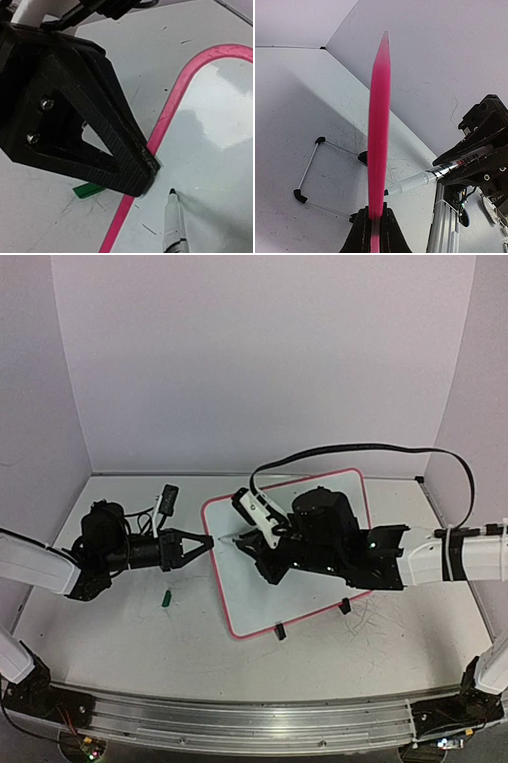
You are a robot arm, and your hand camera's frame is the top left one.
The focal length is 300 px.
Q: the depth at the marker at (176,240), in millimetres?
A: Estimated at 103 mm.
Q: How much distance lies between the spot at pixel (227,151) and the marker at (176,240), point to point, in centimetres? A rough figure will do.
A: Roughly 4 cm.
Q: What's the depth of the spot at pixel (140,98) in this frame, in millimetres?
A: It's 460 mm away.
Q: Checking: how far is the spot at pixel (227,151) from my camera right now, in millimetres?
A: Around 121 mm.
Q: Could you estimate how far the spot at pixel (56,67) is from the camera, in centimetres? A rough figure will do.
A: The depth is 14 cm.
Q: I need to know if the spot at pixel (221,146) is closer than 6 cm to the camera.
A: nope
